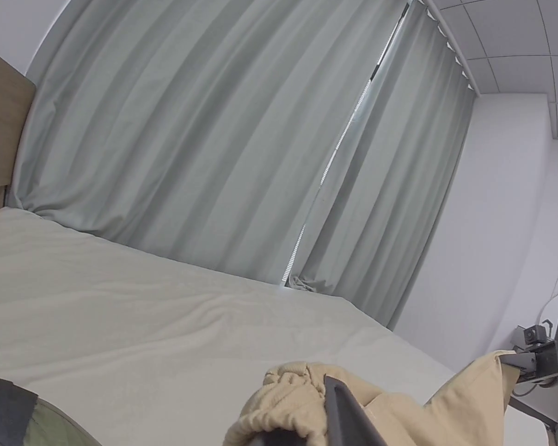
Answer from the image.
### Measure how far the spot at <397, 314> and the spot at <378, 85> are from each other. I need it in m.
1.96 m.

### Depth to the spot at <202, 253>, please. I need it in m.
1.16 m.

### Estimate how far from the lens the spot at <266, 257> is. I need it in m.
1.33 m.

